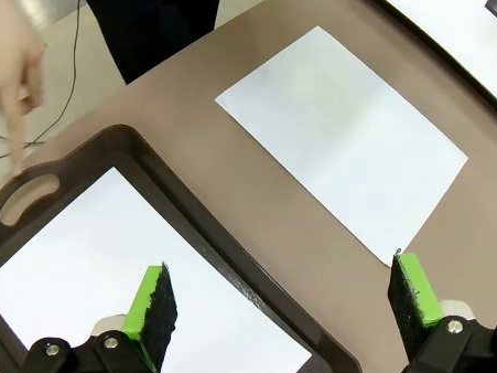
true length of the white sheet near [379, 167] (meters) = 0.295
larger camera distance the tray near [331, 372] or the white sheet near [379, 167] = white sheet
